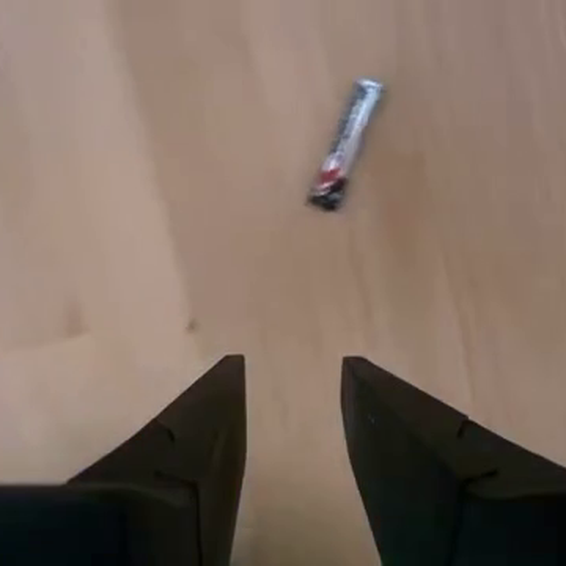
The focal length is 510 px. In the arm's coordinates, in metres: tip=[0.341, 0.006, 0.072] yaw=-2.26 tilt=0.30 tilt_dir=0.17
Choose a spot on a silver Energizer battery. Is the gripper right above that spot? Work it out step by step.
Silver Energizer battery: at (326, 197)
Going straight down, the gripper lands at: (337, 308)
Offset right in the image ≈ -0.004 m
Offset up in the image ≈ 0.039 m
Image right, in the arm's axes = (cos(yaw), sin(yaw)) = (cos(-2.26), sin(-2.26)) = (-0.636, -0.772)
Image up, in the arm's axes = (-sin(yaw), cos(yaw)) = (0.772, -0.636)
Move = offset right * image right + offset up * image up = -0.004 * (-0.636, -0.772) + 0.039 * (0.772, -0.636) = (0.033, -0.022) m
Target = tip + move = (0.341, 0.006) + (0.033, -0.022) = (0.374, -0.016) m
Length of the move = sqrt(0.033^2 + (-0.022)^2) = 0.040 m
Lined up (within 0.02 m)? 0.040 >= 0.02, so no
